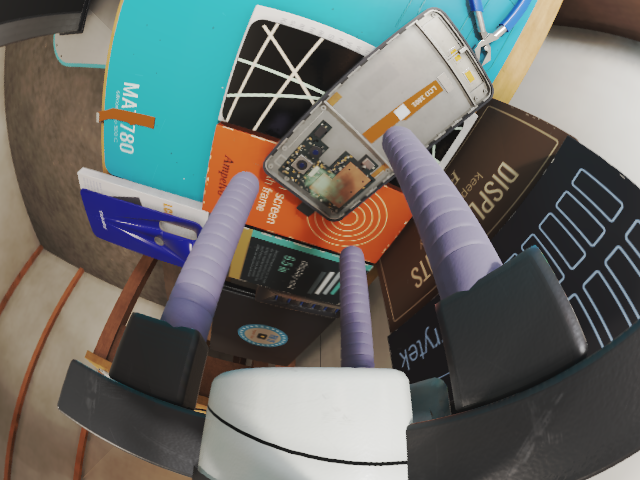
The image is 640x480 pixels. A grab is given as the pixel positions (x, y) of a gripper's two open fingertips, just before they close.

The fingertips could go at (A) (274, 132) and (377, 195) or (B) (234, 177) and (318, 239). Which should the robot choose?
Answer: A

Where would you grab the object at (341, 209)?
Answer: [[322, 70], [352, 98]]

